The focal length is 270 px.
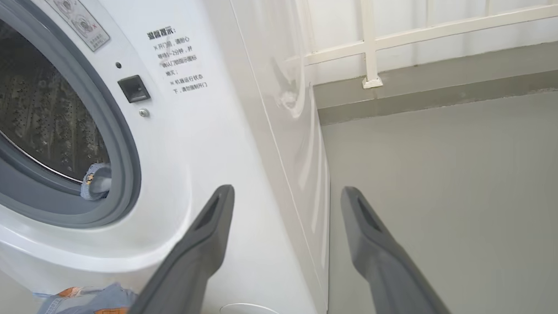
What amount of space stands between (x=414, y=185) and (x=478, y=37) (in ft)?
2.11

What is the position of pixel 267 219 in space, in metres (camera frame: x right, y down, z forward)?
(-0.011, 0.062, 0.267)

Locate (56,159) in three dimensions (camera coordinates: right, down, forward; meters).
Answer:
(-0.405, 0.005, 0.482)

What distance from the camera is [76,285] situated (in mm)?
450

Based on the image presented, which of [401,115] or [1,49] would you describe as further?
[401,115]

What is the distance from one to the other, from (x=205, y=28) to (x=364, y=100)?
79.8 cm

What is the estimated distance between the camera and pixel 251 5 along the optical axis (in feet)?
0.78

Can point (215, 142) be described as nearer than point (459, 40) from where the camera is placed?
Yes

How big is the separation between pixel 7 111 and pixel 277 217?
0.49m

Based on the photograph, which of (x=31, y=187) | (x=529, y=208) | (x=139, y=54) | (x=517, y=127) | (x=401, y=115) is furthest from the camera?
(x=401, y=115)

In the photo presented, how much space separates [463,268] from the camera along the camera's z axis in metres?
0.46

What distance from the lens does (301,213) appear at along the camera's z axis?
35.0 cm

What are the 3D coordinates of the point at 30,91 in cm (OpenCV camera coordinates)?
(-47.4, -12.4, 49.5)

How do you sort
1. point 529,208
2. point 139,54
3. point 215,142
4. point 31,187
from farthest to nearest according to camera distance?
point 529,208 > point 31,187 > point 215,142 > point 139,54

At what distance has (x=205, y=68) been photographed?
0.611ft

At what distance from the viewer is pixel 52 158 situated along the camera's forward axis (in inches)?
18.46

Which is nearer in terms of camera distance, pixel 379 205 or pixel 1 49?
pixel 1 49

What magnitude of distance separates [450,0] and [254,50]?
2.830ft

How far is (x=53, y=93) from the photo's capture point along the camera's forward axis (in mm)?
548

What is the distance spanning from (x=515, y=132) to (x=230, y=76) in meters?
0.81

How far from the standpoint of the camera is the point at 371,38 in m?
0.85

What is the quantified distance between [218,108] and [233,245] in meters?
0.17

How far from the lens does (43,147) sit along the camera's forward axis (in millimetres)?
469
